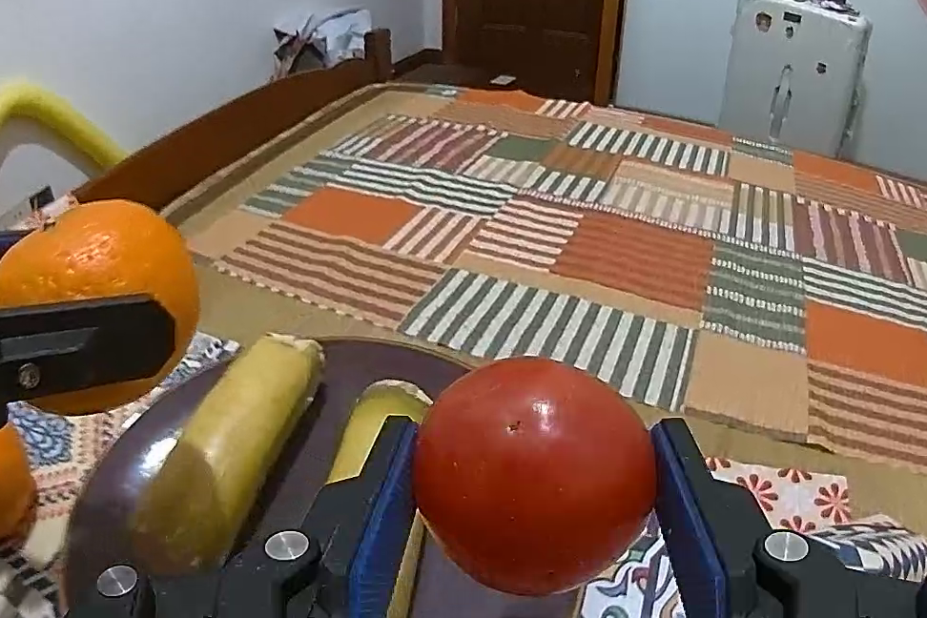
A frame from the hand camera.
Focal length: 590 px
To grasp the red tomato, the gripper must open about forty-three millimetres.
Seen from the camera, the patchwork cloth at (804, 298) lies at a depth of six hundred seventy-six millimetres.
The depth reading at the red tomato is ninety-six millimetres.
